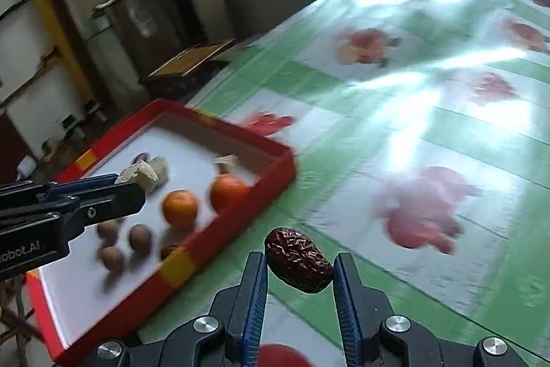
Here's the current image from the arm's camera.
Q: After spinning the image half a turn, is the oranges on the left-hand side?
A: no
Q: Suppose the picture is shown in a mirror. Does the oranges then appear on the left?
A: no
Q: If the two objects were slid sideways until they lined up along the camera's line of sight, which would be blocked from view, the wrinkled dark red date or the oranges?
A: the oranges
